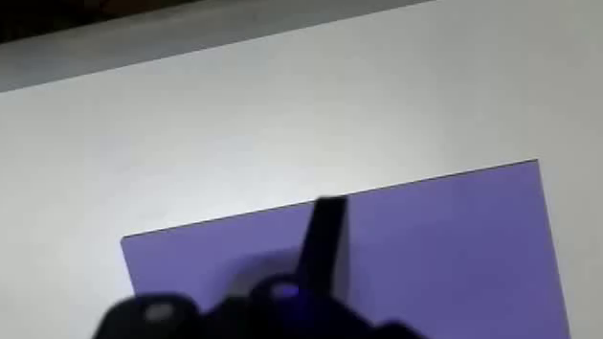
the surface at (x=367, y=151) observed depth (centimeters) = 53.0
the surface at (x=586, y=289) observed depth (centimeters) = 53.1
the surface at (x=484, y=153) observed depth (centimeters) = 51.8
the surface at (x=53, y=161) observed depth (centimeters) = 56.6
